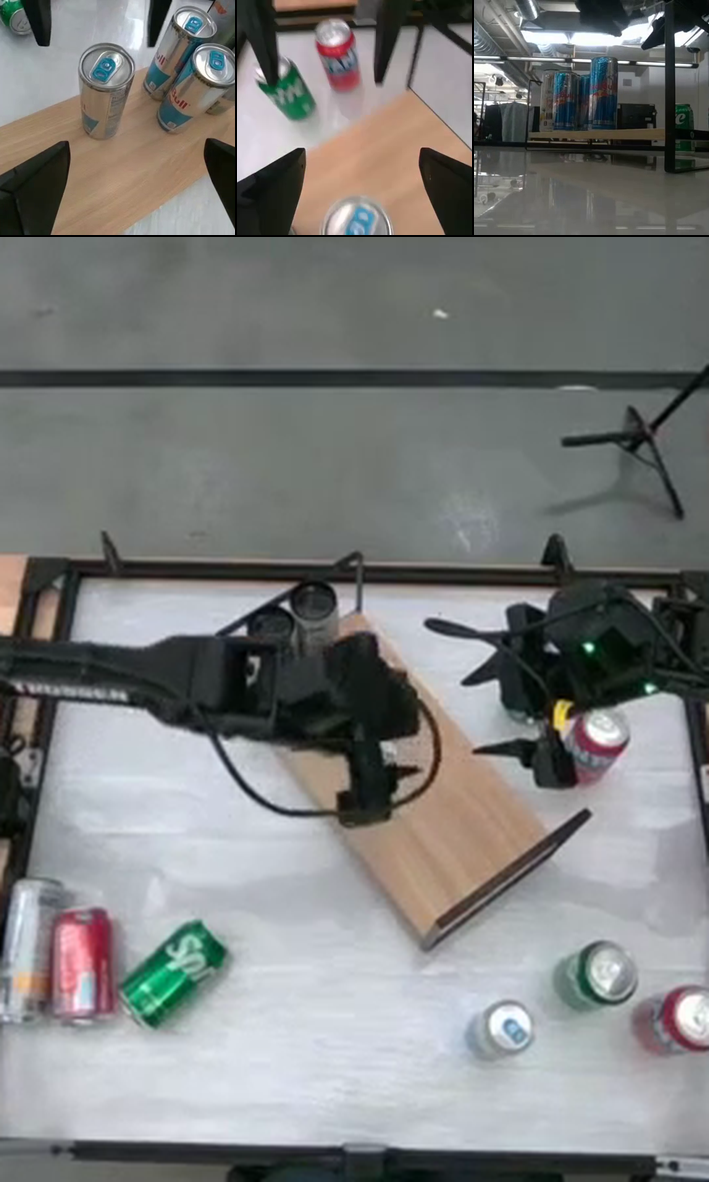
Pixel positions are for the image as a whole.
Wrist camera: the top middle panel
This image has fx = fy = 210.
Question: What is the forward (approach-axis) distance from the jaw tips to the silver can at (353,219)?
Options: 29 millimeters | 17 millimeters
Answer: 29 millimeters

